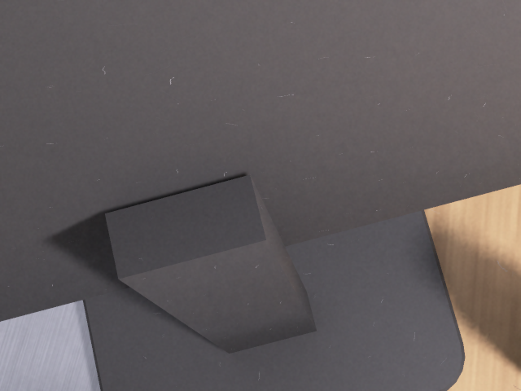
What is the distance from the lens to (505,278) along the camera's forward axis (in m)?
0.64

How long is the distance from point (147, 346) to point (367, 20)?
1.322ft

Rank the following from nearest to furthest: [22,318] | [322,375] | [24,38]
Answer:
[24,38]
[322,375]
[22,318]

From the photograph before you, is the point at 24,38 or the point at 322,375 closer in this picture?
the point at 24,38

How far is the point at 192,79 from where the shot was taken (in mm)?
287

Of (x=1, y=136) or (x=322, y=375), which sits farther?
(x=322, y=375)

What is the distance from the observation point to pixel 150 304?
649 mm

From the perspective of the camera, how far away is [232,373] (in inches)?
24.91

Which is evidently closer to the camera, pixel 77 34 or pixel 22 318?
pixel 77 34

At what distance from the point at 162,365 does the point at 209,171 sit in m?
0.29

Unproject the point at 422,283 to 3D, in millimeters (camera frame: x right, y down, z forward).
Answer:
(98, 53, 632)

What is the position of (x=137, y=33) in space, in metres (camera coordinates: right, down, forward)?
(-0.030, -0.039, 0.252)

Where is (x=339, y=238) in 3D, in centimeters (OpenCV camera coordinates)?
(4.9, 2.6, 64.5)

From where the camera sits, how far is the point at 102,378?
2.104 ft

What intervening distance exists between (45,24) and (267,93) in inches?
3.53

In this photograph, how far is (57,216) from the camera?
377 millimetres

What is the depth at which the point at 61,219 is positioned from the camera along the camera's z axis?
0.38 metres

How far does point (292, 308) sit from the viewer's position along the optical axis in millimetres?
530

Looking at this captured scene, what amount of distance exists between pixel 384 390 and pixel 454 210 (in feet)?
0.40

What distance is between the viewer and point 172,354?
2.099ft

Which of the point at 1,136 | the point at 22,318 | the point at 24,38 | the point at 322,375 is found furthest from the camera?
the point at 22,318

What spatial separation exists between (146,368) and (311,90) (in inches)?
14.22

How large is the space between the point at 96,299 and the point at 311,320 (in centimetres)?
14.6
